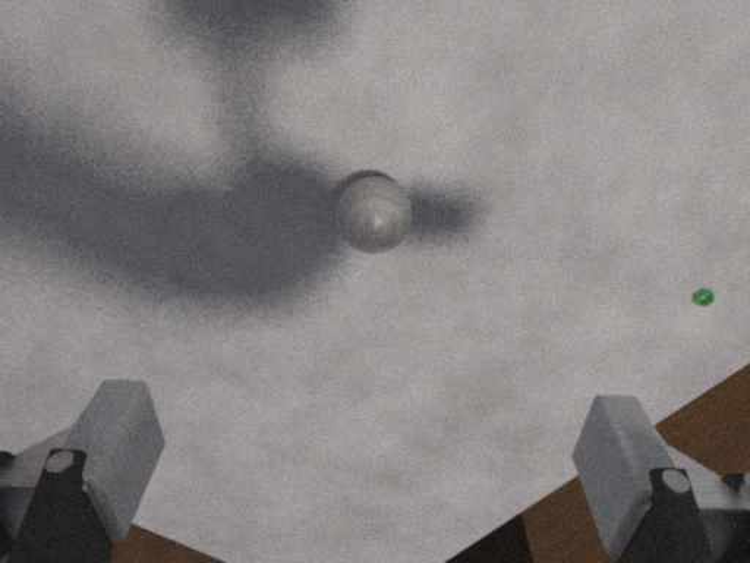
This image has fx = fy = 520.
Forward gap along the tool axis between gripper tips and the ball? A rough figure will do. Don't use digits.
six inches
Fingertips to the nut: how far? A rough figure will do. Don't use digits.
eleven inches
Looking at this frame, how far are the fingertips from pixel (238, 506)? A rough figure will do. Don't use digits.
fourteen inches
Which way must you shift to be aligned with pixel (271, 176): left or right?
left
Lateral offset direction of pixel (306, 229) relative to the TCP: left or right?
left
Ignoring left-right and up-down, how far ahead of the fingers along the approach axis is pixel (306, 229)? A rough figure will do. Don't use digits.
seven inches
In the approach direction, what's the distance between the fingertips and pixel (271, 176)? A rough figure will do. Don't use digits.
seven inches
